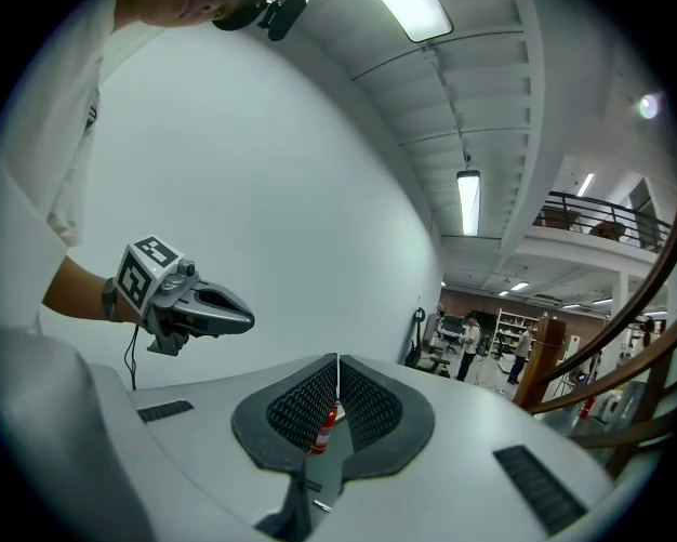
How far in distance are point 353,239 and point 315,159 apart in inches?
18.62

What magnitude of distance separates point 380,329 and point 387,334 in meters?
0.22

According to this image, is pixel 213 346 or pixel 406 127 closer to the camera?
pixel 213 346

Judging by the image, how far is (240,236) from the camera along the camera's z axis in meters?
0.51

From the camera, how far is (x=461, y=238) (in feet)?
8.96

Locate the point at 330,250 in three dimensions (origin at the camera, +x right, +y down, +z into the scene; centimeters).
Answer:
(-4.1, -10.5, 82.4)

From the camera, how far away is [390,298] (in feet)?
4.73

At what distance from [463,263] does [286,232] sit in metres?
4.76

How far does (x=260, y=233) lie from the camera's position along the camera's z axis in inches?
21.98

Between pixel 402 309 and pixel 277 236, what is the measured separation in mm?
1580

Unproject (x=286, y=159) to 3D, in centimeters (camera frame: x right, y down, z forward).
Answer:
(-21.5, -45.8, 57.9)

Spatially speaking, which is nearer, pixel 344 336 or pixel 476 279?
pixel 344 336

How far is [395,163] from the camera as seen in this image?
1233mm

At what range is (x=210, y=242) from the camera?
44.2 centimetres

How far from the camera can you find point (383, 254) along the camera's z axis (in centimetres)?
123.0

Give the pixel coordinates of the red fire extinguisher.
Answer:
(327, 426)

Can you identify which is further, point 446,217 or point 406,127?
point 446,217

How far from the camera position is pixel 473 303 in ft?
14.45
